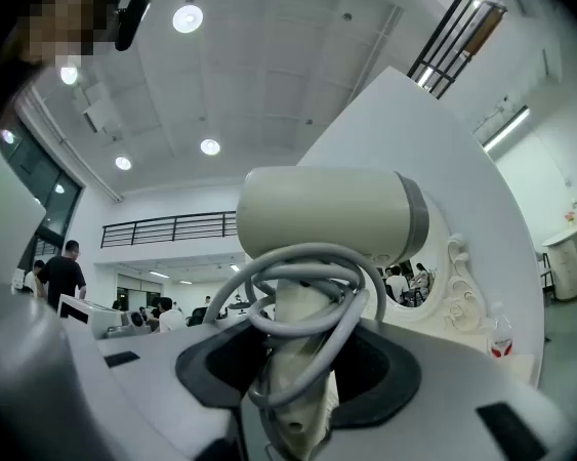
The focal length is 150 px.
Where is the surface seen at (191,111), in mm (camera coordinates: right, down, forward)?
(-2601, -3168, 3185)

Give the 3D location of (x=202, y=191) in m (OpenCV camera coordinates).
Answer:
(-2.554, -1.181, 4.247)

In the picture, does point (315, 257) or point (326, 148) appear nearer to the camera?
point (315, 257)

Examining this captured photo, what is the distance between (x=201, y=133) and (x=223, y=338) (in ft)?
17.07

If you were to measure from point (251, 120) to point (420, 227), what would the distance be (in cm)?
489.9

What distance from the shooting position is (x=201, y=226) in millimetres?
3691

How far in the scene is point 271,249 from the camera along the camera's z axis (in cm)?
9.9

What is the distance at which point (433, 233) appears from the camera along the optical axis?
42.1 cm

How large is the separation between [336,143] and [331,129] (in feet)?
0.59

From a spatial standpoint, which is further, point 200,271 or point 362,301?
point 200,271

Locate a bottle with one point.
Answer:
(498, 339)

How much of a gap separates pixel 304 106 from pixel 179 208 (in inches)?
176.28

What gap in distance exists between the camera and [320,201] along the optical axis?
0.09 meters

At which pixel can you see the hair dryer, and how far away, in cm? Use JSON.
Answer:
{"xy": [328, 214], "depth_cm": 9.0}

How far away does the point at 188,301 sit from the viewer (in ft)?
17.81

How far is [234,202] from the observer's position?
4324 mm

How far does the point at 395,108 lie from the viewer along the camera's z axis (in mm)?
520

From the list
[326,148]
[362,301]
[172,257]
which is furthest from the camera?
[172,257]

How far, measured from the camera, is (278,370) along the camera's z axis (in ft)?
0.26
